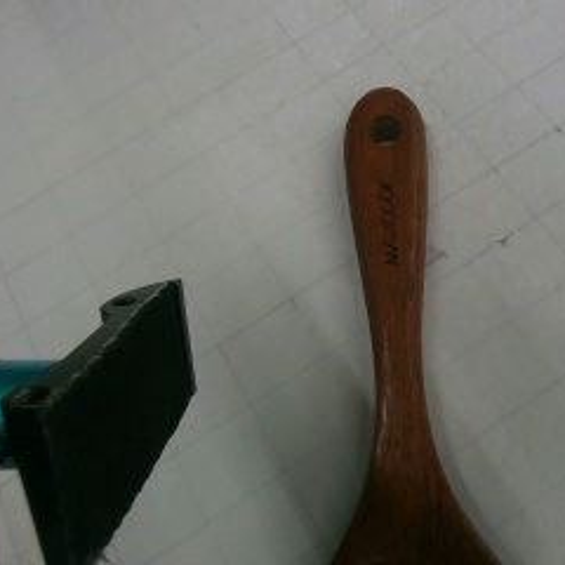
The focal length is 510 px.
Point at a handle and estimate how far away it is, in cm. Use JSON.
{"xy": [387, 135], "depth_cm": 14.8}
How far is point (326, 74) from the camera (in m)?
0.169
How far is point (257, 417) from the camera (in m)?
0.136
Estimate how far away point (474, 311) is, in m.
0.139
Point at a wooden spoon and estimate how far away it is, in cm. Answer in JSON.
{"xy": [410, 528], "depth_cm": 11.5}
